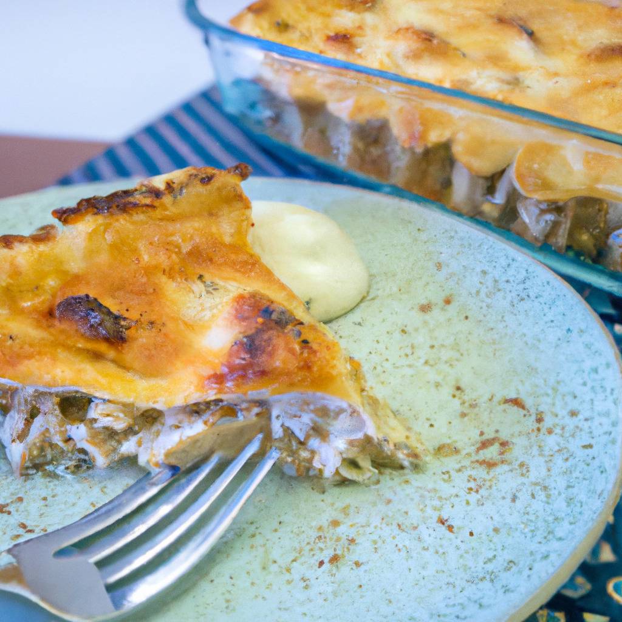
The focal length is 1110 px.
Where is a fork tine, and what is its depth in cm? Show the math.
Position in the image: (191, 545)
Endpoints: (124, 610), (279, 455)
Size in the image = √((279 - 124)² + (610 - 455)²) = 219 px
True size ≈ 4.7 cm
Distance from the camera = focal length · true size / size in the image = 1110 · 4.7 / 219 = 23.8 cm
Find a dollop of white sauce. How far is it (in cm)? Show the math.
Position in the image: (310, 257)
Endpoints: (254, 201), (357, 303)
Size in the image = √((357 - 254)² + (303 - 201)²) = 145 px
True size ≈ 4.0 cm
Distance from the camera = focal length · true size / size in the image = 1110 · 4.0 / 145 = 30.6 cm
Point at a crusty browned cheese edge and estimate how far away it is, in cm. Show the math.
Position in the image: (139, 196)
Endpoints: (51, 214), (249, 166)
Size in the image = √((249 - 51)² + (214 - 166)²) = 204 px
True size ≈ 5.2 cm
Distance from the camera = focal length · true size / size in the image = 1110 · 5.2 / 204 = 28.3 cm
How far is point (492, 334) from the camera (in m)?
0.288
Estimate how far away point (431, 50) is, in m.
0.345
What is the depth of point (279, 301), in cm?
27.0
